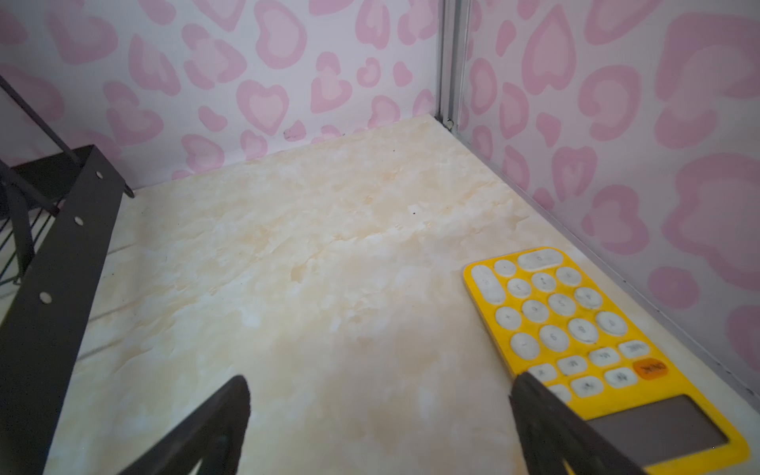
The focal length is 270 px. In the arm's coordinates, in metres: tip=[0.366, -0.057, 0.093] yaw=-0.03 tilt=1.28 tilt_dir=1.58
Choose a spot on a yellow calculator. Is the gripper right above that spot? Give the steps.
Yellow calculator: pixel (563, 335)
Spot straight below the gripper: (395, 446)
Gap right in the picture ≈ 0.112 m
Gap up in the picture ≈ 0.048 m
Picture right, in the arm's axes = (cos(yaw), sin(yaw)) = (cos(-0.03), sin(-0.03)) = (1.000, -0.030)
Picture up, in the arm's axes = (-sin(yaw), cos(yaw)) = (0.030, 1.000)
Move = gap right × picture right + gap up × picture up = 0.112 × (1.000, -0.030) + 0.048 × (0.030, 1.000) = (0.113, 0.045) m
New position = tip + move = (0.366, -0.057) + (0.113, 0.045) = (0.479, -0.012) m
Length of the move = √(0.113² + 0.045²) = 0.122 m
Lined up (within 0.02 m)? 0.122 ≥ 0.02, so no
